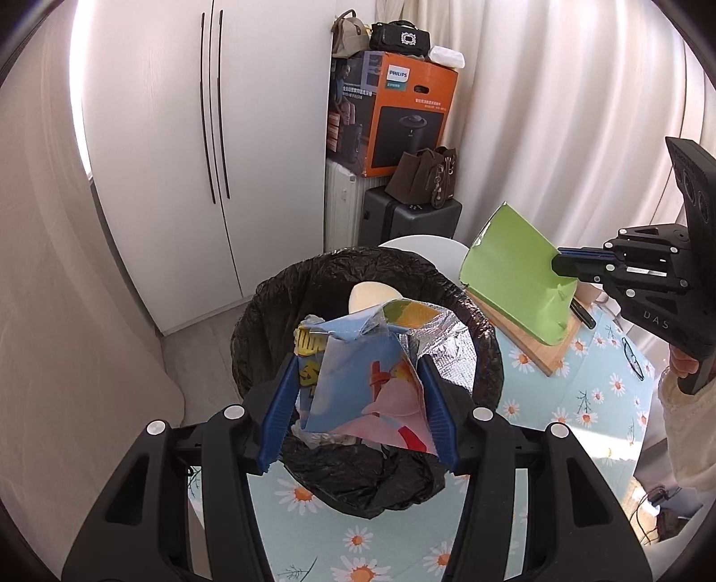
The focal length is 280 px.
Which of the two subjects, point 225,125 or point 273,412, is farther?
point 225,125

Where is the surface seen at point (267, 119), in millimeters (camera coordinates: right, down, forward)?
(-349, -667, 883)

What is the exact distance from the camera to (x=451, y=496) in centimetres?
27.1

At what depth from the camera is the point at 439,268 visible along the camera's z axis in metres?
0.580

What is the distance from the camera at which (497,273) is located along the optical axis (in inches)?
6.48

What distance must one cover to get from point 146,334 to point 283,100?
1.116m

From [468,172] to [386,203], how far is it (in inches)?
16.27

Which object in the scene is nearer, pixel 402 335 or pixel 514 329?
pixel 402 335

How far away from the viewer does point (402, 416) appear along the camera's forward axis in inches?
4.21

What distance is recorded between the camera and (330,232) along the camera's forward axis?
1.446 metres

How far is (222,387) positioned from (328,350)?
1.190 meters

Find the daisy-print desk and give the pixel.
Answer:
(595, 394)

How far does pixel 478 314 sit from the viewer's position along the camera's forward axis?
263 mm

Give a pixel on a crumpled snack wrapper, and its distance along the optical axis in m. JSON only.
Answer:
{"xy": [362, 380], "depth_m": 0.109}

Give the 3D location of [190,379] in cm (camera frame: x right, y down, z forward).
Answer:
(-77.0, 40.6, 105.6)

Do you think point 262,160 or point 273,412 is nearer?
point 273,412

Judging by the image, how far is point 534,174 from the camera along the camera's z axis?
33.09 inches

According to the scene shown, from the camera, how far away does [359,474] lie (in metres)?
0.135

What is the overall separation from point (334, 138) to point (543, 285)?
117.6cm
